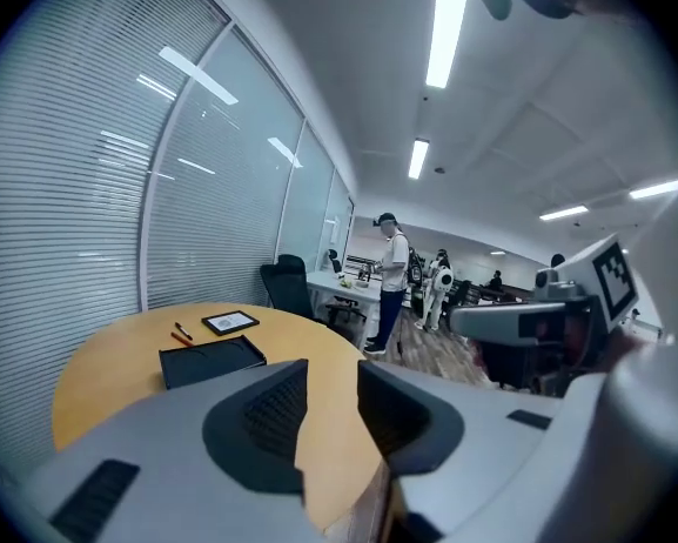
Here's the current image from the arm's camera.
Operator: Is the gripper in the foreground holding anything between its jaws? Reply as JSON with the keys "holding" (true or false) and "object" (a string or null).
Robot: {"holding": false, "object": null}
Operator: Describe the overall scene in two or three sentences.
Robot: A gripper with dark jaws reaches over a rounded wooden table in an office-like room with glass partitions and blinds along the left. A black tray, a small dark-framed item and a couple of pen-like objects lie on the table. Further back, a person in a white top and dark cap stands by a white desk, with a white humanoid robot and more equipment beyond.
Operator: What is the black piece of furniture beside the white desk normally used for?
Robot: Sitting on
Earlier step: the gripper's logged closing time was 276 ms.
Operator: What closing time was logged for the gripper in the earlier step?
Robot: 276 ms
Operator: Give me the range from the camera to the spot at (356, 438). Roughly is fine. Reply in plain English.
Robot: The distance from the camera to the spot at (356, 438) is 0.3 m.
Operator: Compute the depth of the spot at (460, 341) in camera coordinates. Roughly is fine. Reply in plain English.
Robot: Seen from the camera, the spot at (460, 341) lies at a depth of 2.7 m.
